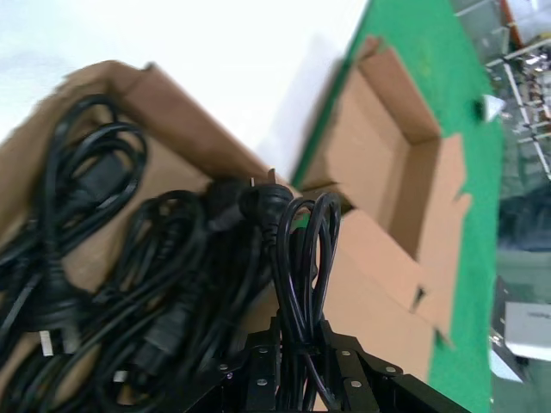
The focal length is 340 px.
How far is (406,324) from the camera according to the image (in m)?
0.384

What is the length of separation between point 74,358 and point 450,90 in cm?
79.7

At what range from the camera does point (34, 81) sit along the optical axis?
0.744 ft

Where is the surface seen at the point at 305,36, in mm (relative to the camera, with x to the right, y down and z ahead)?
(35, -218, 425)

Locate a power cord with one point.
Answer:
(303, 257)

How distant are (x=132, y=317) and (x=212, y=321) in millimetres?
57

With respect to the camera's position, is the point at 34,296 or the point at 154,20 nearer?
the point at 34,296

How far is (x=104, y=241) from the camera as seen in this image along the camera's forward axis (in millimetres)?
241

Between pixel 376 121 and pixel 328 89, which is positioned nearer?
pixel 328 89

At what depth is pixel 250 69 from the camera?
14.05 inches

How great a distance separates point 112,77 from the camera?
0.221 metres

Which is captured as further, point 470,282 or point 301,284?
point 470,282

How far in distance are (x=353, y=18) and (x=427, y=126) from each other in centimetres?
20.1

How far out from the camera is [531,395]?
307.1cm

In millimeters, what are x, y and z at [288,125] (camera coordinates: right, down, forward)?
(13, -95, 384)

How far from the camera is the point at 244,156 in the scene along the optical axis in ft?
0.872

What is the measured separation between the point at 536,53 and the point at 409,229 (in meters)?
5.004

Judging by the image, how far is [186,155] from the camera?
0.923 ft
